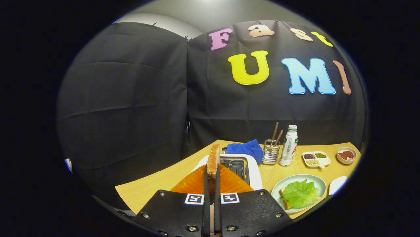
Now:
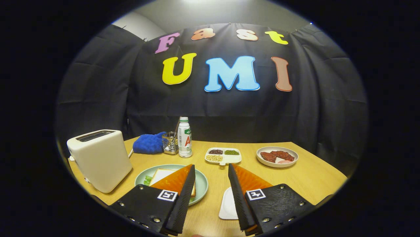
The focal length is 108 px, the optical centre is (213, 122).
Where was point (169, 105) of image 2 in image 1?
[250, 107]
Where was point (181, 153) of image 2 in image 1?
[283, 162]
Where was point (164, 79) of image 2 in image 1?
[237, 79]
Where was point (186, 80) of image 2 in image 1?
[265, 80]
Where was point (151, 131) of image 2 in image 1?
[226, 136]
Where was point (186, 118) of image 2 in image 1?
[295, 127]
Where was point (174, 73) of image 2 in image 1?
[248, 72]
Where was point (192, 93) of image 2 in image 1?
[274, 96]
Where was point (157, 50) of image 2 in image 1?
[212, 47]
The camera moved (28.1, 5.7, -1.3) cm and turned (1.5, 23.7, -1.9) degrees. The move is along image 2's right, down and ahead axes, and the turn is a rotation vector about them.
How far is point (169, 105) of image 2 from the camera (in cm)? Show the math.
Same point in image 1: (250, 107)
Lens distortion: too large to triangulate
Estimated depth ≈ 74.8 cm
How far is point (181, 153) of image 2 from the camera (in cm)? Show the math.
Same point in image 1: (283, 162)
Lens distortion: too large to triangulate
Estimated depth ≈ 46.0 cm
